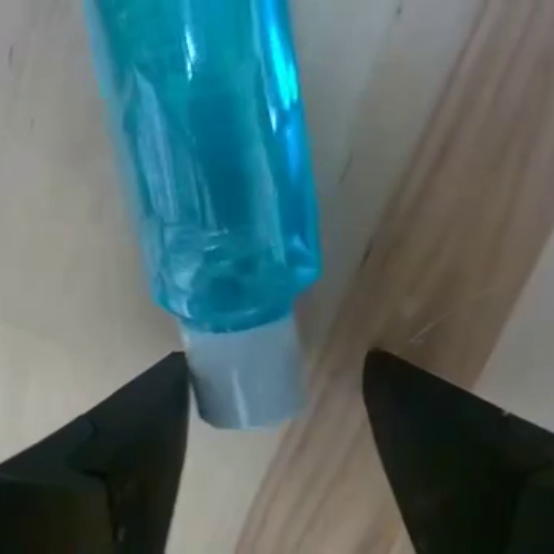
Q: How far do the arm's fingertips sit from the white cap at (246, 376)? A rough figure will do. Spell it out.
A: Two centimetres.
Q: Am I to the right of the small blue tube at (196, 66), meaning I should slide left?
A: Yes.
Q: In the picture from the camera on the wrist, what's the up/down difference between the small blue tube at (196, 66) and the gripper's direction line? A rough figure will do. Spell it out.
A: Up: six centimetres.
